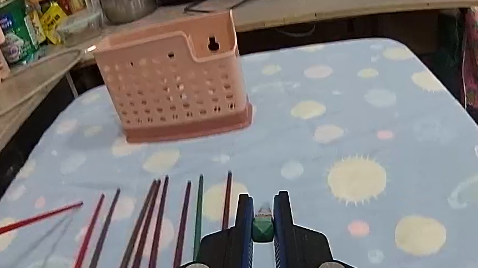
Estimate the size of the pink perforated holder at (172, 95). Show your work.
Physical size ≈ 16.3 cm
Opposite edges: (160, 22), (185, 138)
Size in pixels = √((185 − 160)² + (138 − 22)²) = 119 px
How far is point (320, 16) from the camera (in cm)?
74.1
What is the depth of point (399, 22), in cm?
87.9
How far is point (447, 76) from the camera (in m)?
0.985
